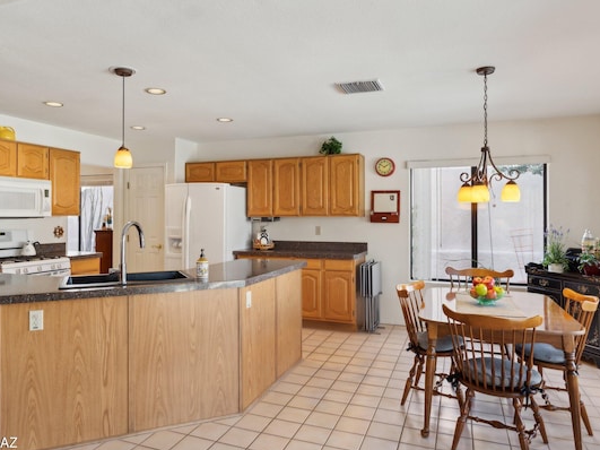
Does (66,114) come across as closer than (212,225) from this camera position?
Yes

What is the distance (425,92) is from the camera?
377cm

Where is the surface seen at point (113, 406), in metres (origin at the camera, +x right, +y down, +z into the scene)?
(-1.10, 1.07, 2.54)

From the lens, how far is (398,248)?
5.38m

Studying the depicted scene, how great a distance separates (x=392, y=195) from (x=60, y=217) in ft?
13.2

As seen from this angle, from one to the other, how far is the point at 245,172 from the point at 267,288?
275 centimetres

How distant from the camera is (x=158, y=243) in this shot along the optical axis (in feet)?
18.8

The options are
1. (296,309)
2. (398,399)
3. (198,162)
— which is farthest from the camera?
(198,162)

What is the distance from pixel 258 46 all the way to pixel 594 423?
3201 millimetres

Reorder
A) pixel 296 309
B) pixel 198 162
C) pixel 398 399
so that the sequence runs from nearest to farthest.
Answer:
pixel 398 399 < pixel 296 309 < pixel 198 162

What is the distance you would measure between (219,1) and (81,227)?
7.02 m

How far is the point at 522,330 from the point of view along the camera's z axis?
2405 millimetres

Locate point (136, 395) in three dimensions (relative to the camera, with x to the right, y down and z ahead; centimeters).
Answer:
(-98, 102, 259)

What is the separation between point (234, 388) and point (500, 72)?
2942mm

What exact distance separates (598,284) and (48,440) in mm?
4314

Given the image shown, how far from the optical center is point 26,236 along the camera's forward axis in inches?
185

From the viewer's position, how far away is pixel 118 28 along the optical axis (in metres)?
2.43

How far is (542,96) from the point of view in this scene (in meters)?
3.97

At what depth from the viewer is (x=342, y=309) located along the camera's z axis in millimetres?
5083

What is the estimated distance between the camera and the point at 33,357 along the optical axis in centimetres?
233

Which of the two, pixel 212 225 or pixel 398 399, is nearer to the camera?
pixel 398 399

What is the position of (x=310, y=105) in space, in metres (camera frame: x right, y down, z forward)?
(0.09, -1.14, 4.18)
